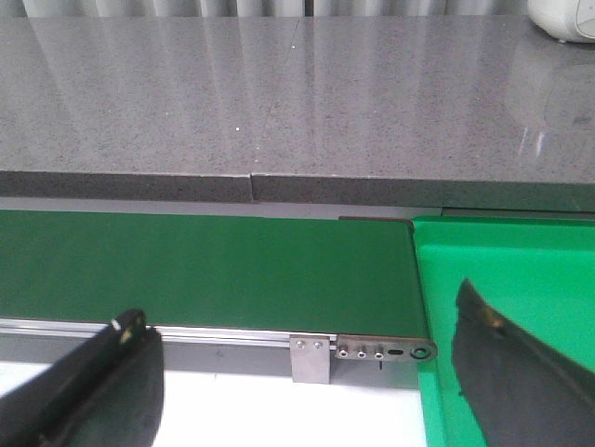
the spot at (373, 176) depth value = 0.517m
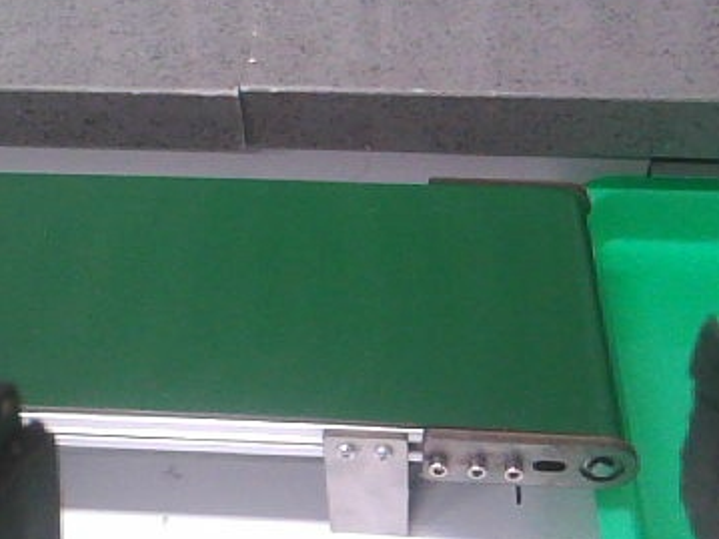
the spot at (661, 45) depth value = 0.544m
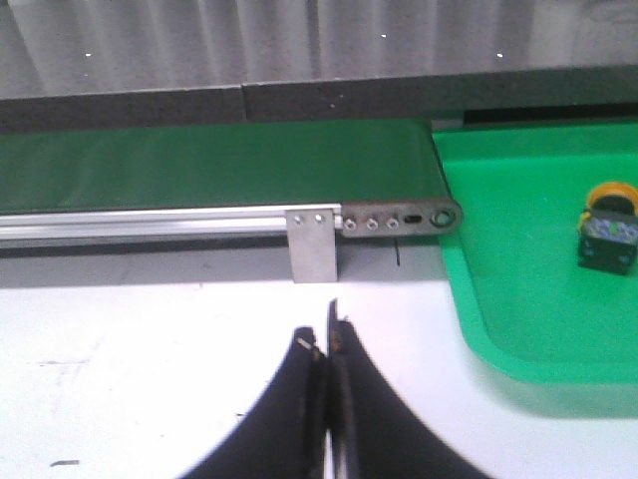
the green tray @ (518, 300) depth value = 0.342m
